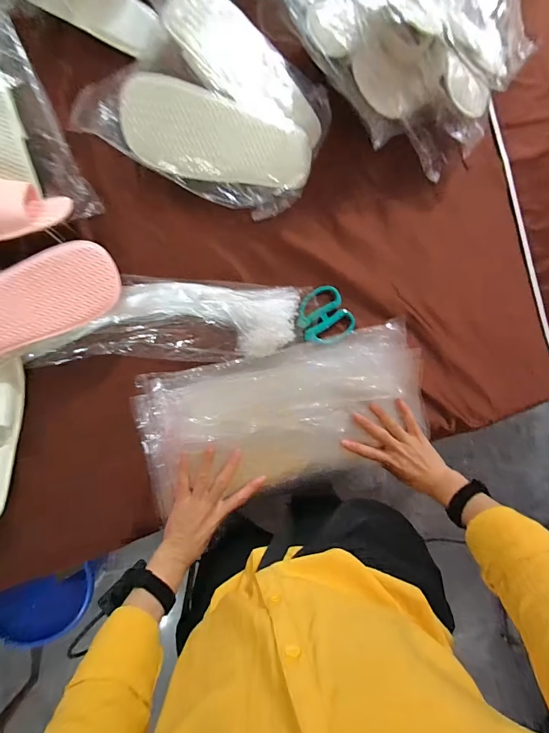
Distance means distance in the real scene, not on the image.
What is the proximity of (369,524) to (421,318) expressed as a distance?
328mm

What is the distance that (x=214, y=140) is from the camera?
0.505 metres

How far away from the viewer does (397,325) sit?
532 mm

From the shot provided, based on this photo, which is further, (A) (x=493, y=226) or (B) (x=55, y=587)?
(B) (x=55, y=587)

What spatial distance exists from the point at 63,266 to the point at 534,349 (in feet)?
2.393

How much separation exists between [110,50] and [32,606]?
112.4 centimetres

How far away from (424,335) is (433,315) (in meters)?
0.036

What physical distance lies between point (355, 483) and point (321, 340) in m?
0.292

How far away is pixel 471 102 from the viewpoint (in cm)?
53.1

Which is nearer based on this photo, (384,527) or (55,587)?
(384,527)

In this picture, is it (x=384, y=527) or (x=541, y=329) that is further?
(x=541, y=329)

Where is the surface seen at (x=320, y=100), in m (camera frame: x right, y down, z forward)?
(0.072, -0.416, 0.566)

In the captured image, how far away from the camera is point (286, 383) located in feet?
1.699

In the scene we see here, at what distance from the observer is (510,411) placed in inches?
23.98

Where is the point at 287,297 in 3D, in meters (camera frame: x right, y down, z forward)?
(0.018, -0.100, 0.522)

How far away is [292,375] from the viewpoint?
0.519 m

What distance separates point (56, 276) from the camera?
18.38 inches

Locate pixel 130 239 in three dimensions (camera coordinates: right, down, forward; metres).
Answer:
(-0.213, -0.186, 0.533)

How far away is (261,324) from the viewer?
0.518 meters

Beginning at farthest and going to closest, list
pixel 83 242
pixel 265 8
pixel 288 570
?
pixel 265 8 → pixel 83 242 → pixel 288 570

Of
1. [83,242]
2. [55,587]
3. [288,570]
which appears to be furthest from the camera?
[55,587]

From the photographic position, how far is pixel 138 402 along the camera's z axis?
51.2cm

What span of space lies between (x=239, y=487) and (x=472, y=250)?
0.523m
